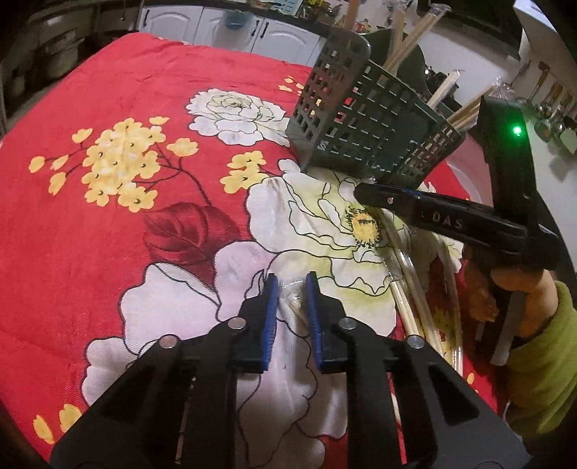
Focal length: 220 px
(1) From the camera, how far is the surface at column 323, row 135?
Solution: around 163 mm
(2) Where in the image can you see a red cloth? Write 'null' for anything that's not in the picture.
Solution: column 119, row 94
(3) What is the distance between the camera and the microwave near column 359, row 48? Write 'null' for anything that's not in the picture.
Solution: null
